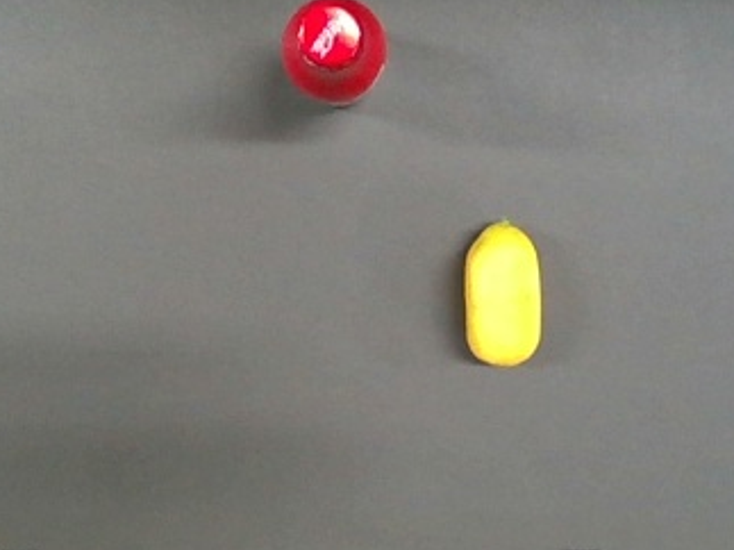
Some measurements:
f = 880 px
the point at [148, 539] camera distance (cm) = 58.5
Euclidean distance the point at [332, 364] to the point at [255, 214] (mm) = 108
